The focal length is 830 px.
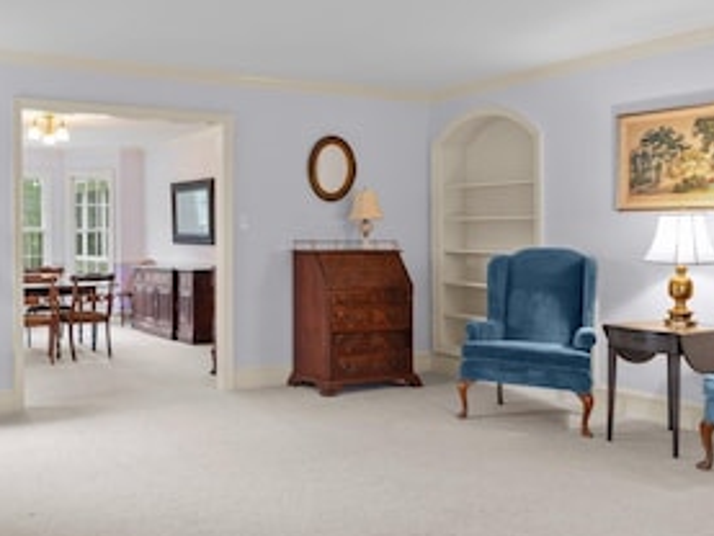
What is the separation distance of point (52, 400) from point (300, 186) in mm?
2316

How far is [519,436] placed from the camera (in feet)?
16.0

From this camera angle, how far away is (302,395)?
225 inches

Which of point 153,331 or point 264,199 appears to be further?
point 153,331

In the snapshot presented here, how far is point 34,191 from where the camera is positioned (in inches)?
359

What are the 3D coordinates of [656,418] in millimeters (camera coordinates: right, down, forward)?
(1659, 848, 5406)

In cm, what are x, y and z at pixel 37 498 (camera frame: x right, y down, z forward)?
(-134, 97, 338)

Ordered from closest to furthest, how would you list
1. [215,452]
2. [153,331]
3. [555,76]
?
1. [215,452]
2. [555,76]
3. [153,331]

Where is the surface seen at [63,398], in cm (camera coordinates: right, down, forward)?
(-195, 87, 535)

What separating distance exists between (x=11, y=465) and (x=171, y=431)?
99cm

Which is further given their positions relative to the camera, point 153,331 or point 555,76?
point 153,331

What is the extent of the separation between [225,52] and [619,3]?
2.15 metres

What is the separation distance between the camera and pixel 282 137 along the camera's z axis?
6030mm

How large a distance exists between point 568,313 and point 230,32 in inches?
101

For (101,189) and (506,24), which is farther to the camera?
(101,189)

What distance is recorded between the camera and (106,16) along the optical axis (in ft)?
13.1

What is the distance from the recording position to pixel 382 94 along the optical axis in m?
6.49

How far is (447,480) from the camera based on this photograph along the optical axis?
3967 millimetres

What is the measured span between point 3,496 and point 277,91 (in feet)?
11.6

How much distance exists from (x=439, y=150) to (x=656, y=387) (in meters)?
2.32

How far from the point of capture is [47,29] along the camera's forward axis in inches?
165

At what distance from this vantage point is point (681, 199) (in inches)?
202

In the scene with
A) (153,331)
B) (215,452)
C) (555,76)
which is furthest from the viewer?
(153,331)
